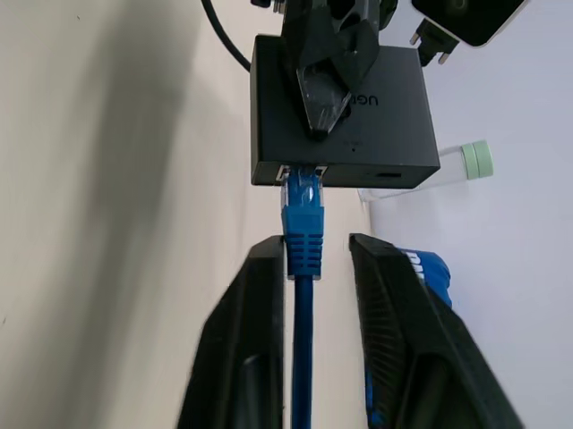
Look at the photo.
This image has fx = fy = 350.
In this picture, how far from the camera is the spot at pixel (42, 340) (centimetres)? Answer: 13.4 cm
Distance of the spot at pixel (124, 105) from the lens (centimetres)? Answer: 19.6 cm
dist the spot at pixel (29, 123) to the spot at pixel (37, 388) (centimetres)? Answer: 10.2 cm
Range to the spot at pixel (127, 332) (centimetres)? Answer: 17.0 cm
